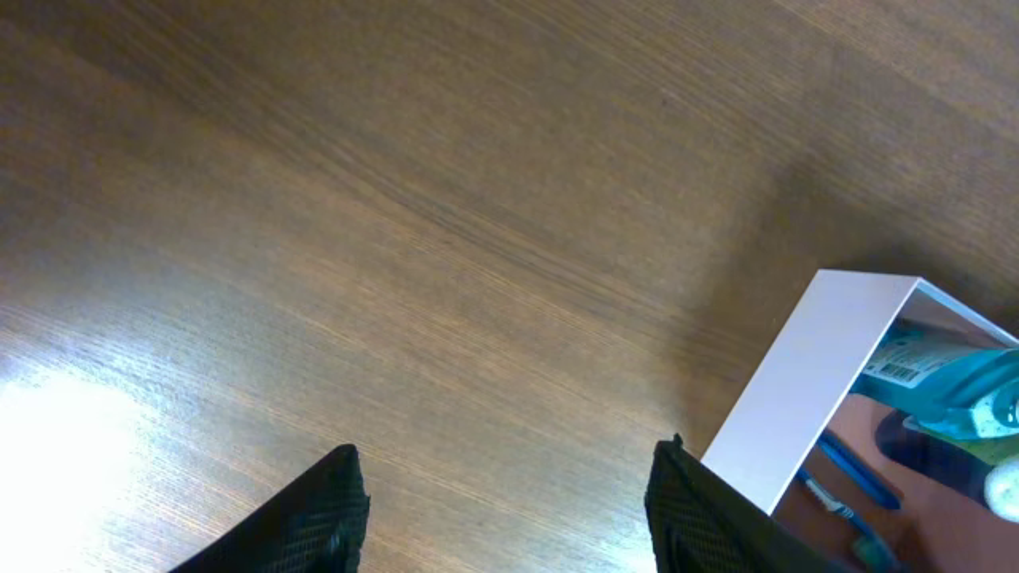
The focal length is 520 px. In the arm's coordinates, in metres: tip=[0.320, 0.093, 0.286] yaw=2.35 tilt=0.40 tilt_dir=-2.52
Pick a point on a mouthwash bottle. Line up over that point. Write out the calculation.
Mouthwash bottle: at (943, 379)
Spot straight below the gripper: (483, 308)
Offset right in the picture ≈ 0.274 m
Offset up in the picture ≈ -0.032 m
Picture right, in the arm's axes = (cos(yaw), sin(yaw)) = (cos(2.35), sin(2.35)) = (-0.703, 0.711)
Picture up, in the arm's axes = (-sin(yaw), cos(yaw)) = (-0.711, -0.703)
Move = offset right * picture right + offset up * picture up = 0.274 * (-0.703, 0.711) + (-0.032) * (-0.711, -0.703) = (-0.170, 0.217) m
Goal = tip + move = (0.320, 0.093) + (-0.170, 0.217) = (0.150, 0.310) m
Length of the move = sqrt((-0.170)^2 + 0.217^2) = 0.276 m
Lined up to begin with (within 0.02 m)? 0.276 >= 0.02, so no
